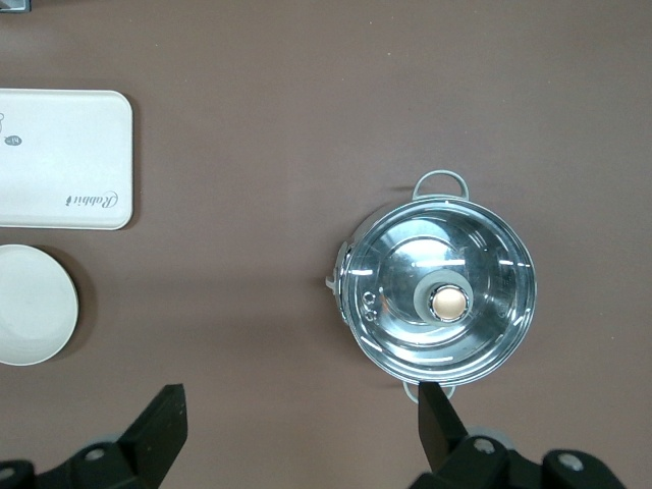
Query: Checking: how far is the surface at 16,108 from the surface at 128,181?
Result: I'd say 21.8 centimeters.
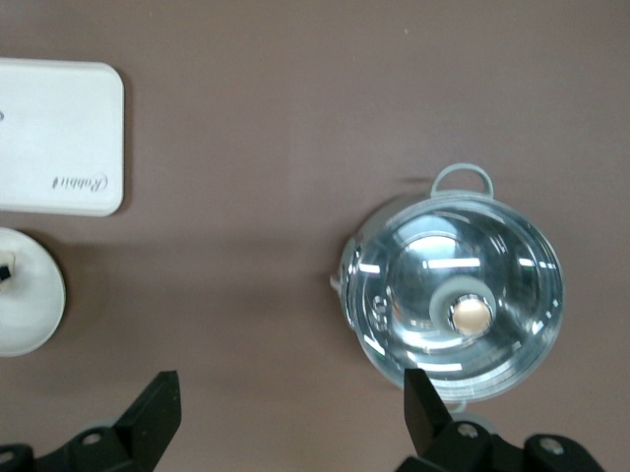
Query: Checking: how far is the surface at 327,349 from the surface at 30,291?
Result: I'd say 47.8 centimeters.
